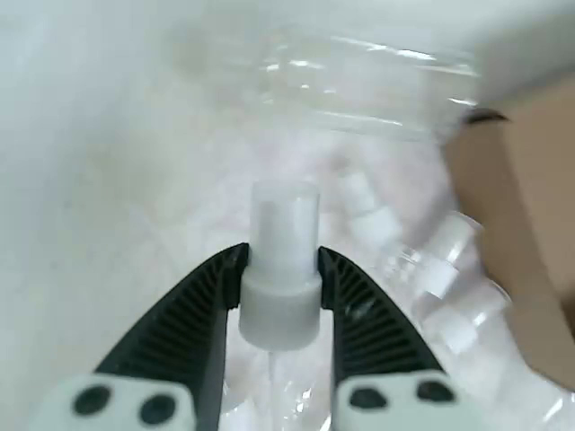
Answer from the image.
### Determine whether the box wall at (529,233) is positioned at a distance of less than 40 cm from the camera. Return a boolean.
True

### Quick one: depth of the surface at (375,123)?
It's roughly 20.3 cm from the lens.

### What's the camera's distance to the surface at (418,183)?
Looks like 21.2 cm.

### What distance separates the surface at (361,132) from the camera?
Approximately 20.3 cm.

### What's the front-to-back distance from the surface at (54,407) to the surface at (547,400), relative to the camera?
Just about 16.4 cm.

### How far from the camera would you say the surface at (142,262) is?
I'd estimate 18.9 cm.

